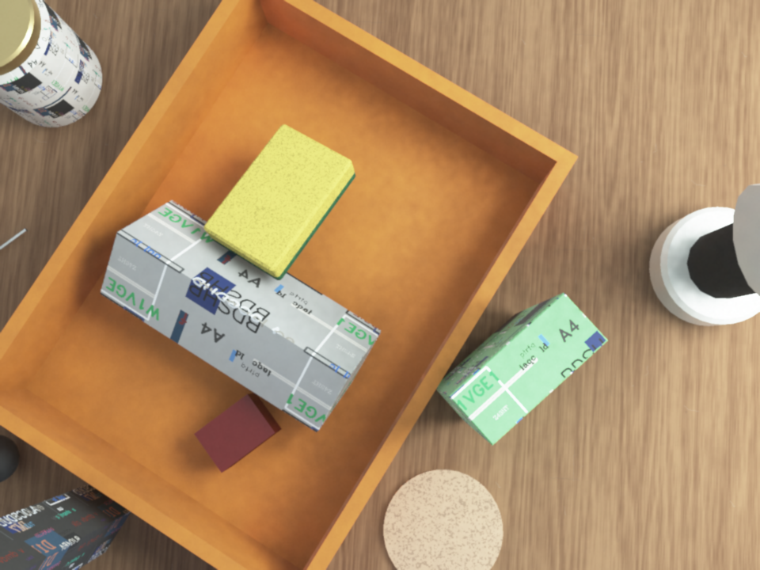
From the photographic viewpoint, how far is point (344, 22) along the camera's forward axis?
23.18 inches

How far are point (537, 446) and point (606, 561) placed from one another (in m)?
0.11

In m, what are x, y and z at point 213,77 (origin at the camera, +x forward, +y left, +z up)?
(0.628, 0.138, 0.173)

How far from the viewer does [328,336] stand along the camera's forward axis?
0.56 meters

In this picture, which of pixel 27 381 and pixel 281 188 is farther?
pixel 27 381

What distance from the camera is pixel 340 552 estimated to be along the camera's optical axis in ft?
2.03

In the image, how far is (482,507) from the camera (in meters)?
0.62

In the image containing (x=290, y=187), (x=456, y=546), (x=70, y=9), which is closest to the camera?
(x=290, y=187)

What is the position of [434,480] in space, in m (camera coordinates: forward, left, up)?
(0.620, -0.044, -0.161)

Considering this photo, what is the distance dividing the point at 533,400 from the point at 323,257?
0.26 metres

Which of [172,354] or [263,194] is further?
[172,354]

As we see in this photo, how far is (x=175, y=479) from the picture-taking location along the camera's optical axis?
2.055 feet

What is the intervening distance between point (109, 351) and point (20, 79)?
0.23 meters

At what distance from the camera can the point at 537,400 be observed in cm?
44.1

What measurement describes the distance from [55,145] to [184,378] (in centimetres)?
23.6

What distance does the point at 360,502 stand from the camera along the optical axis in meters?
0.55

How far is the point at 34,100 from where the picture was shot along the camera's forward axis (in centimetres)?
59.8
